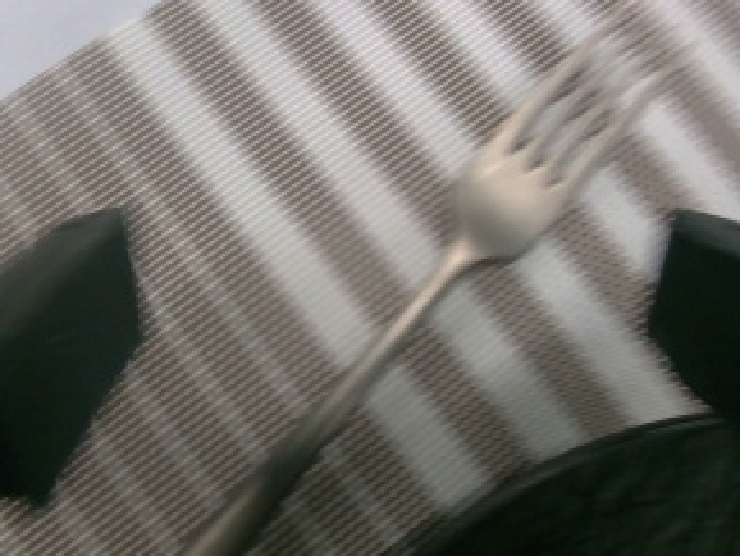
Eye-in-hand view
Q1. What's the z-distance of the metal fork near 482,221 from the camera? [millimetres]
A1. approx. 125 mm

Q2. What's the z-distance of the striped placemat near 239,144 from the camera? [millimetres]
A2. approx. 124 mm

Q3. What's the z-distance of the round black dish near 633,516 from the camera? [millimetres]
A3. approx. 107 mm

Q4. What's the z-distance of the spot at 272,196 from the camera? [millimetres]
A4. approx. 123 mm

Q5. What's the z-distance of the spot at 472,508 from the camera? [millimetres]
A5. approx. 108 mm

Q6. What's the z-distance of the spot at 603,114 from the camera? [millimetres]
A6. approx. 131 mm

